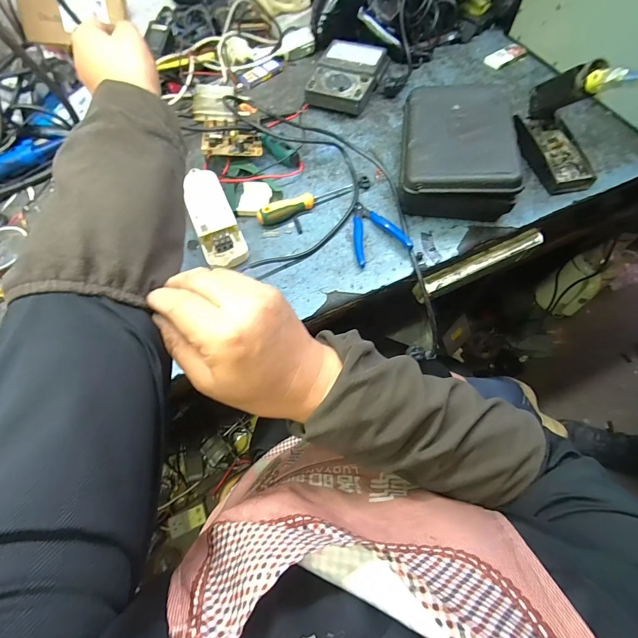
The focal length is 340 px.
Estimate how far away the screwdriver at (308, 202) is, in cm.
53.2
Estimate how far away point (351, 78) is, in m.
0.64
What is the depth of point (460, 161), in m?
0.49
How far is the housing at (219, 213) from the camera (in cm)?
51.8
